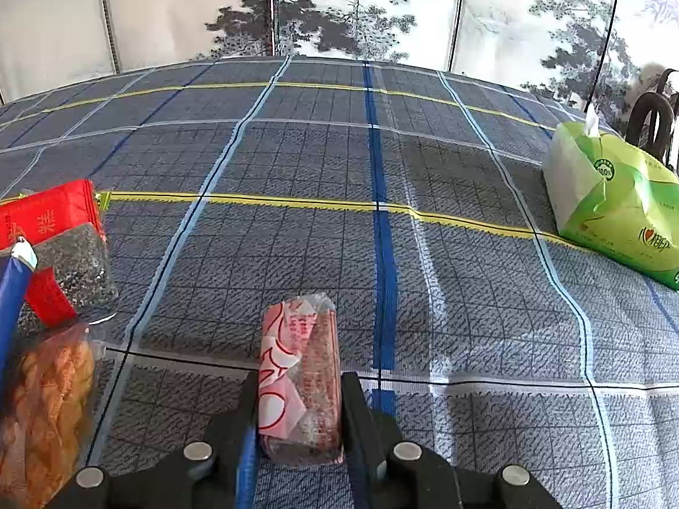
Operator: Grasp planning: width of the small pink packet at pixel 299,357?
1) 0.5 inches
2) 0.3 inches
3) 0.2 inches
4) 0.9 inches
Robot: 4
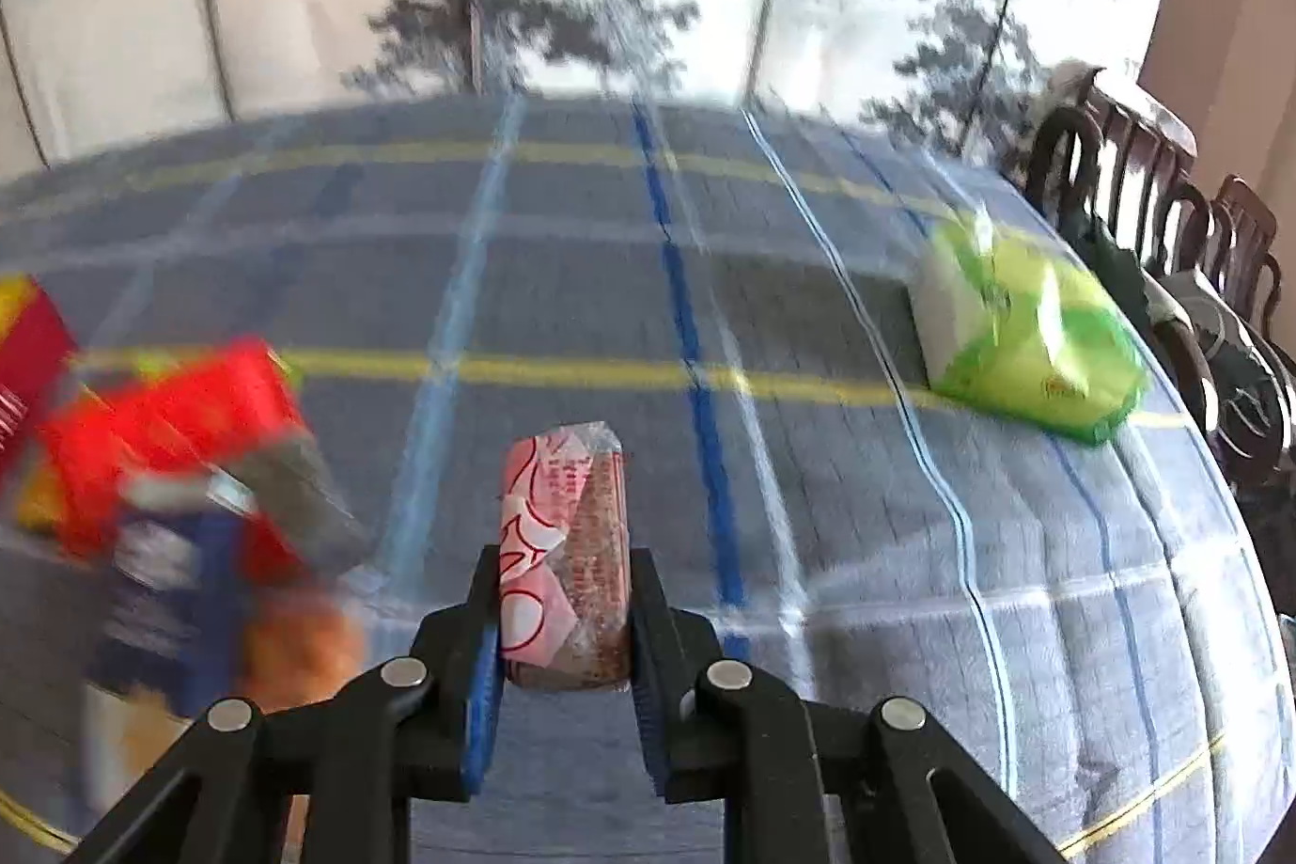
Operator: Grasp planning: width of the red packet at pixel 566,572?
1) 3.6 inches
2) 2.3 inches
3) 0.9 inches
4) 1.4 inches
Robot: 3
